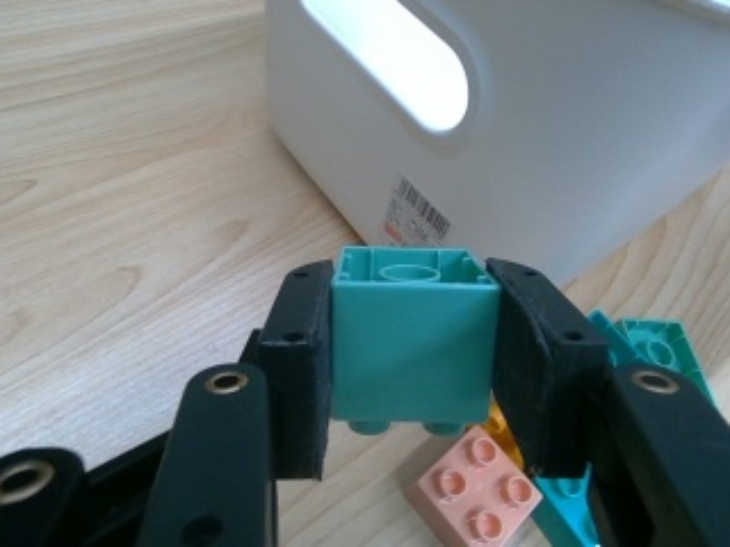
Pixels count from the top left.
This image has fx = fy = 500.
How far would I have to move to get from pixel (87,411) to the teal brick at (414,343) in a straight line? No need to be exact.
Estimated: 13cm.
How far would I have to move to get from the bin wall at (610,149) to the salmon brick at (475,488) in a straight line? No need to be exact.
Estimated: 11cm.
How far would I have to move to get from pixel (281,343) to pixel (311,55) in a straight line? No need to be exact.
Estimated: 14cm.
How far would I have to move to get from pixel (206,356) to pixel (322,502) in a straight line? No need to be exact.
Estimated: 7cm.
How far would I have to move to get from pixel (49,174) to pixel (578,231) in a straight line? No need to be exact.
Estimated: 22cm.
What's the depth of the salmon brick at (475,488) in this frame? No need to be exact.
Its depth is about 16cm.
